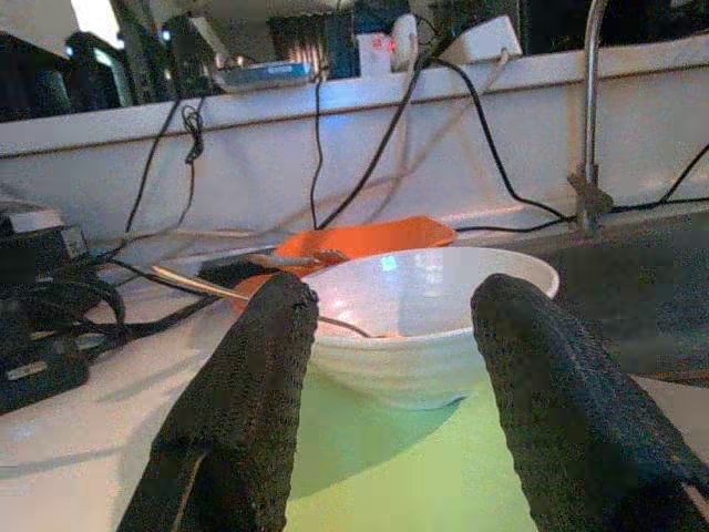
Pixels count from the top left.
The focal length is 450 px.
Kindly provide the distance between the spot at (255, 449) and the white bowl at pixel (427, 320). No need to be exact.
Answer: About 25 cm
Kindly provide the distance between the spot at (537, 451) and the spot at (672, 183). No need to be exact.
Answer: About 78 cm
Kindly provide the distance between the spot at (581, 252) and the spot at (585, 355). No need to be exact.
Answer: About 58 cm
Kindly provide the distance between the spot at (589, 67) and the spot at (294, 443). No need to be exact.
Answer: About 64 cm
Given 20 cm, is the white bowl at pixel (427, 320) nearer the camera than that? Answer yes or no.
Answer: No
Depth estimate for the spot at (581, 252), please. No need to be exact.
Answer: About 58 cm
